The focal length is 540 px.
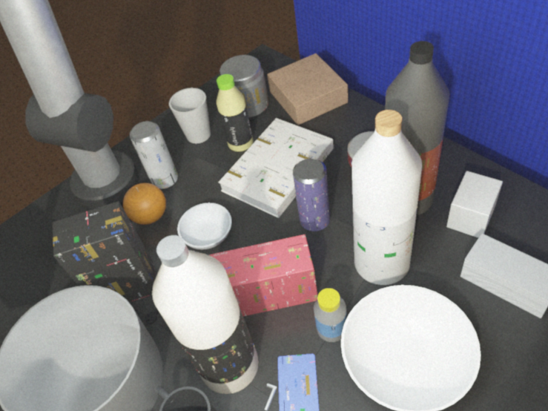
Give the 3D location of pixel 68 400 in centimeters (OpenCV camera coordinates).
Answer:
(-30.3, 28.7, 79.3)

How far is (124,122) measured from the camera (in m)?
2.478

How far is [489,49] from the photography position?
983 millimetres

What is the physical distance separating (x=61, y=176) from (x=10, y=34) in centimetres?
162.5

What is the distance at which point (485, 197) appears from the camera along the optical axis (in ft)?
2.784

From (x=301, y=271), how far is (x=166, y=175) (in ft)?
1.209

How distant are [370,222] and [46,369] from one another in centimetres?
54.3

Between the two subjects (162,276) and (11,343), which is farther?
(11,343)

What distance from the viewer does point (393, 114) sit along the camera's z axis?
2.079 feet

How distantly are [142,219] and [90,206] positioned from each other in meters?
0.139

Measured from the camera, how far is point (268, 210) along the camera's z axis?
0.960m

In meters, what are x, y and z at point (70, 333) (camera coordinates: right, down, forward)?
(-0.321, 0.202, 0.847)

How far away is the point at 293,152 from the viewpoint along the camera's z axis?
101.3cm

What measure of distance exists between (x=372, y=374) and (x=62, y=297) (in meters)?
0.460

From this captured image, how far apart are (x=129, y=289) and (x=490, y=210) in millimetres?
580

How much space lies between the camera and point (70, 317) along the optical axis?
2.705ft

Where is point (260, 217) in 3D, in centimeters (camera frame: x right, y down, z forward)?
(-2.4, 2.2, 95.9)

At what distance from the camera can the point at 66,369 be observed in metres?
0.824

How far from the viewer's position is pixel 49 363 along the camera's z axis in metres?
0.834
